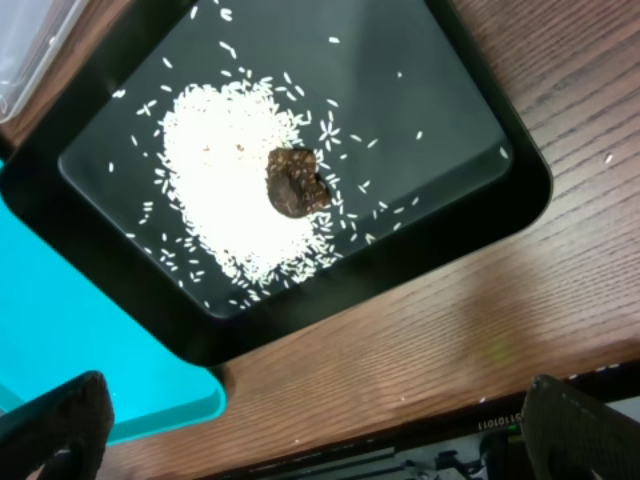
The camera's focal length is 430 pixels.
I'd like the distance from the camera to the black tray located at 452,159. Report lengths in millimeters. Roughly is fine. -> 235 mm.
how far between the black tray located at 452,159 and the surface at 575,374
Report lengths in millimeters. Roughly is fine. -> 184 mm.
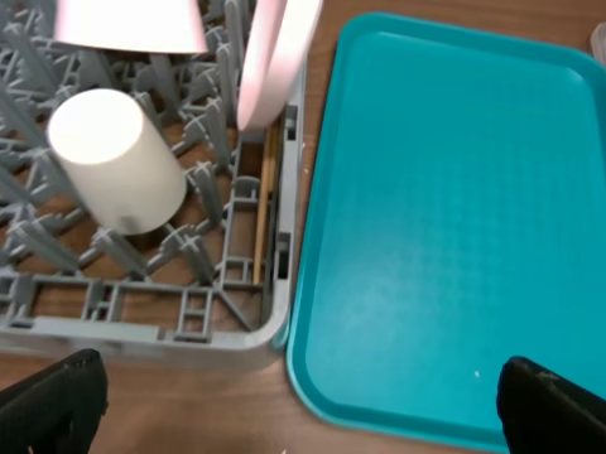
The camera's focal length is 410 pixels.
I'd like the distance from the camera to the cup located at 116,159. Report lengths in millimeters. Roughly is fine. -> 244 mm.
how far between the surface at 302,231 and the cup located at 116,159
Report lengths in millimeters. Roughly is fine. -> 160 mm.
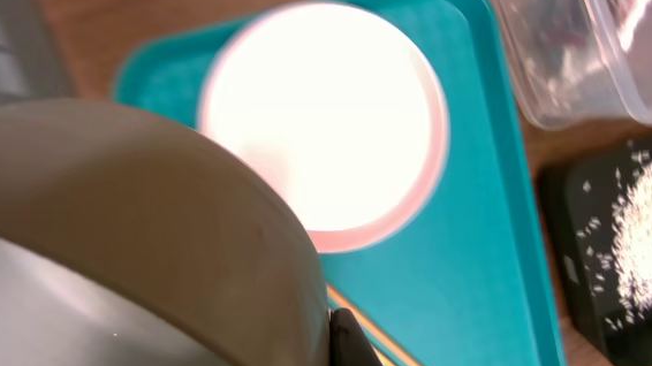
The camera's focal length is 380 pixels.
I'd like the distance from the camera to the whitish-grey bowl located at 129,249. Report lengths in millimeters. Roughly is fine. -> 53 mm.
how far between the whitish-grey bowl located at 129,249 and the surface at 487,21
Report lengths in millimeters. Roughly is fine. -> 320 mm.
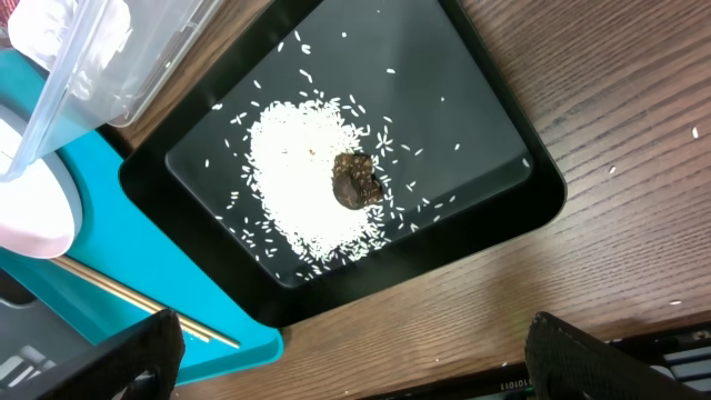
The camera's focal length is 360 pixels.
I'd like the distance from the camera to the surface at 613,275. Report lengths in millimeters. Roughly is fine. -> 260 mm.
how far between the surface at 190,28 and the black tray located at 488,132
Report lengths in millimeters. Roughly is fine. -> 205 mm.
